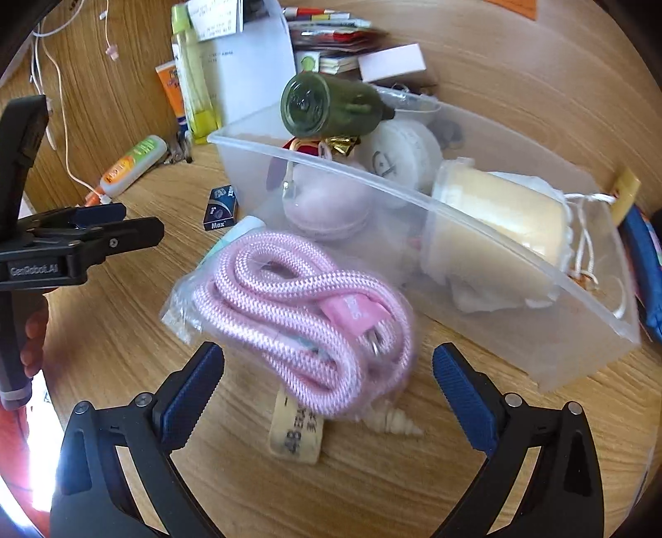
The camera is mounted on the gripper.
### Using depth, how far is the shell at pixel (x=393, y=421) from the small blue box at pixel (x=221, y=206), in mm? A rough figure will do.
195 millimeters.

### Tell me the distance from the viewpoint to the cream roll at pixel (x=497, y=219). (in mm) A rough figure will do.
87 millimeters.

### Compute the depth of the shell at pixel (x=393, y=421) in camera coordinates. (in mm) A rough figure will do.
102 millimeters.

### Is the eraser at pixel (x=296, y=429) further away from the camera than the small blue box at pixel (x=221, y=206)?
No.

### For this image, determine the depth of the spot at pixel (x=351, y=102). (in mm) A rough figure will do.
120 millimeters.

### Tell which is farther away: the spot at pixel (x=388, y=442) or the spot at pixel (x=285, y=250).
The spot at pixel (x=285, y=250).

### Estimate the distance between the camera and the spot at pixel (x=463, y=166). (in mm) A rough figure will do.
105 millimeters.

